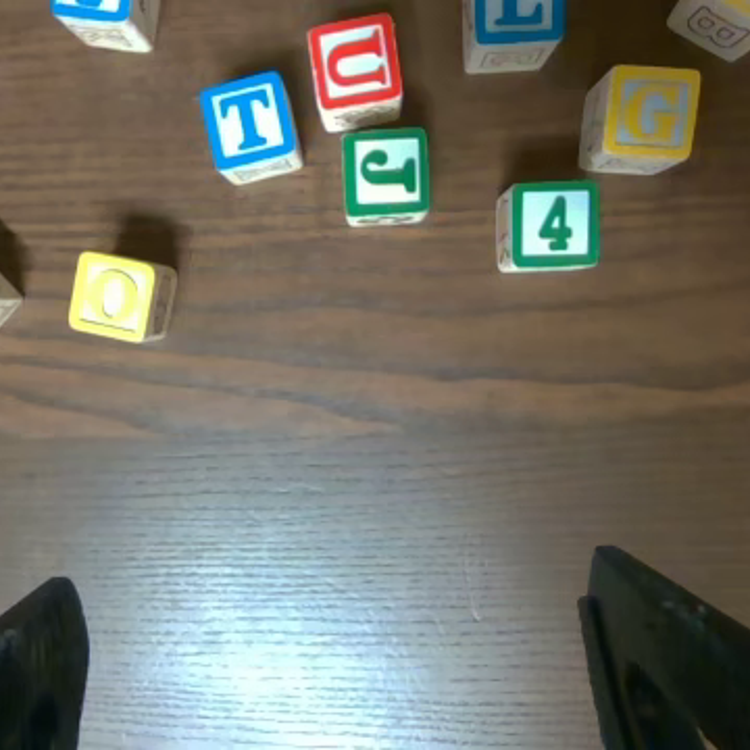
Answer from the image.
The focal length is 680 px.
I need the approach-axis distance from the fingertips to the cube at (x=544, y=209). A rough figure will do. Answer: 17 centimetres
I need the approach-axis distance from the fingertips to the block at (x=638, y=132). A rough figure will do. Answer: 17 centimetres
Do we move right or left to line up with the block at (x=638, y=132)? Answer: right
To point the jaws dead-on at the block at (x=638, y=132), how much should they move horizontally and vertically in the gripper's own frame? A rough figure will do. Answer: 11 centimetres to the right, 5 centimetres up
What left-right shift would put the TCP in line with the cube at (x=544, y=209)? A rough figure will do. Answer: 8 centimetres to the right
